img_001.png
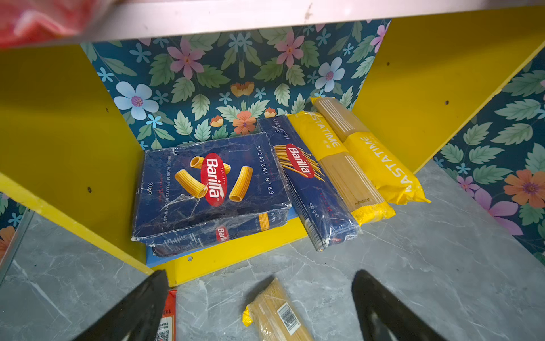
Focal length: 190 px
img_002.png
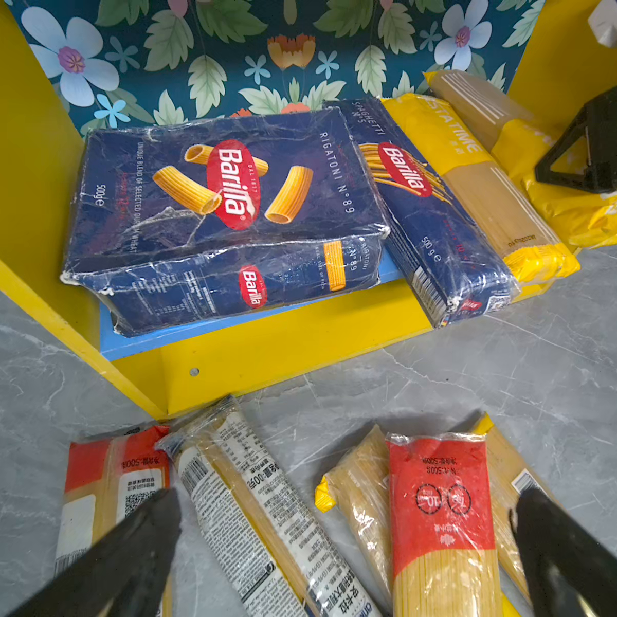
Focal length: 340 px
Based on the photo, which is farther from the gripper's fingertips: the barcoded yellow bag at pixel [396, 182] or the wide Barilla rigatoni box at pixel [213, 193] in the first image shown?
the barcoded yellow bag
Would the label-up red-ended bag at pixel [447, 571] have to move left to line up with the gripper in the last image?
yep
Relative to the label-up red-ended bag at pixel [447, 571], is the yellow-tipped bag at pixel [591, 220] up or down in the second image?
up
